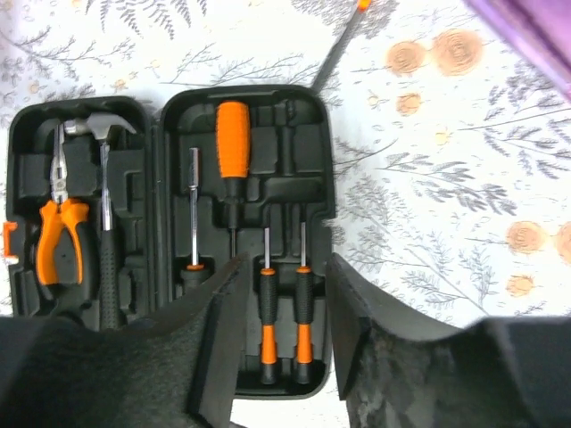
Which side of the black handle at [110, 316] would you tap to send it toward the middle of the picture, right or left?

left

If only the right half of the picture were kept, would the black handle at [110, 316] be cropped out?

yes

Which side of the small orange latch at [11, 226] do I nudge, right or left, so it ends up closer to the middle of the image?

left

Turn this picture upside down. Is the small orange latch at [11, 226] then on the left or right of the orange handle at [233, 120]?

right

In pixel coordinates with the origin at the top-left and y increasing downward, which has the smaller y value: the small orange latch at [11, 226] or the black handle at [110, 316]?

the small orange latch

